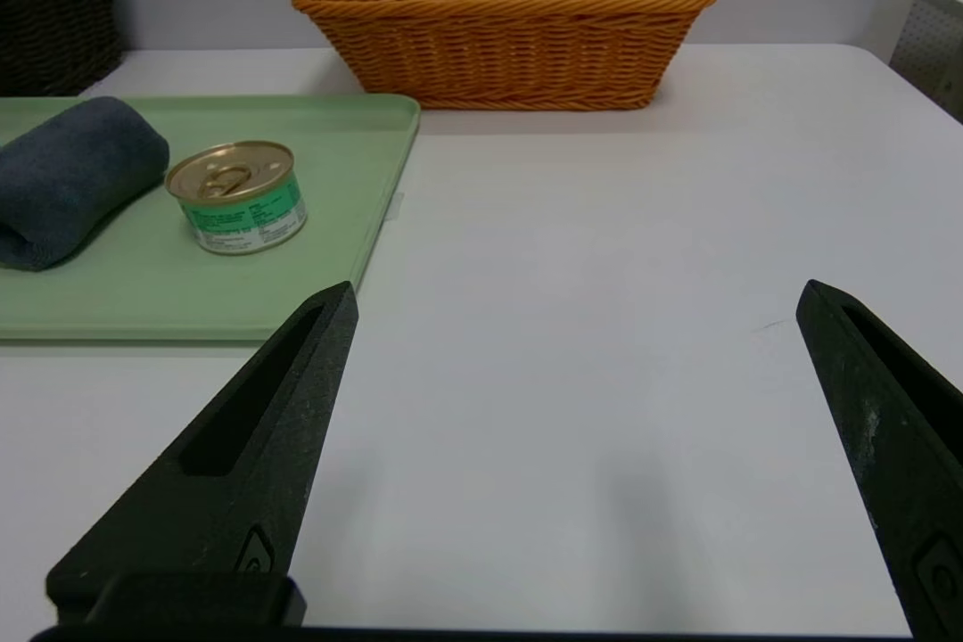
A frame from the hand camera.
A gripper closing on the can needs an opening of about 6 centimetres.
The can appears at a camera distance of 29 centimetres.
